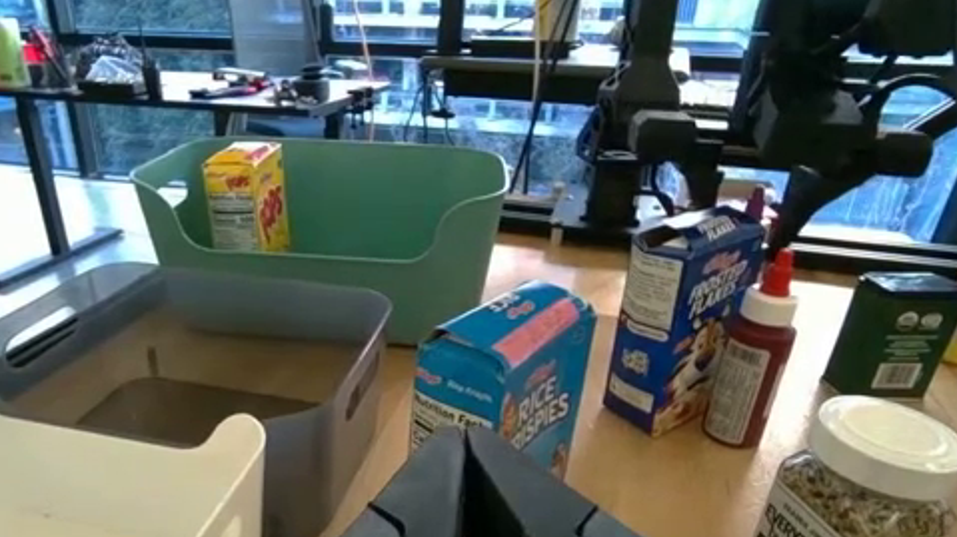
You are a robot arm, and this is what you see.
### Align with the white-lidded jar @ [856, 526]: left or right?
right

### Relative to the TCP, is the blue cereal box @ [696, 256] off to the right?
yep

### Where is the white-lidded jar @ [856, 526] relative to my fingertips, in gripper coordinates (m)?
right: 0.146 metres, down: 0.078 metres, forward: 0.087 metres

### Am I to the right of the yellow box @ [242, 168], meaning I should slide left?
yep

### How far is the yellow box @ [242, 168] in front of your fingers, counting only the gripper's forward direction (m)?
0.401 metres

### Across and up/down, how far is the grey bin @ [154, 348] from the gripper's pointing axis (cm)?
left: 17.7 centimetres, down: 9.9 centimetres

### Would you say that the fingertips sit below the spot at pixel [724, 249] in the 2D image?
yep

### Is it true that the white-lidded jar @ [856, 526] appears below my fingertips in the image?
yep

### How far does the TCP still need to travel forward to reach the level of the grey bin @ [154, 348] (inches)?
12.4 inches

